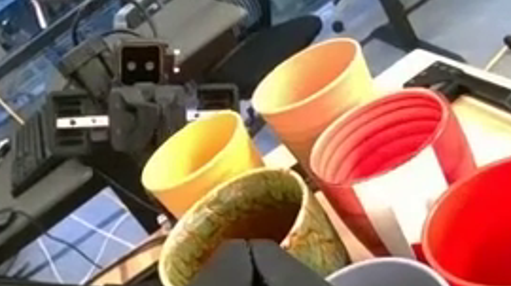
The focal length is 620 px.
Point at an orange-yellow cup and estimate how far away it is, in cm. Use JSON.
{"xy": [218, 160], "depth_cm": 41.2}
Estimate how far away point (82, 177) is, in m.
1.224
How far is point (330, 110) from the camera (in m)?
0.404
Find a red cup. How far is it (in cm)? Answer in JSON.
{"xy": [379, 203], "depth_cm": 33.2}
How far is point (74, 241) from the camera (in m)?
2.928
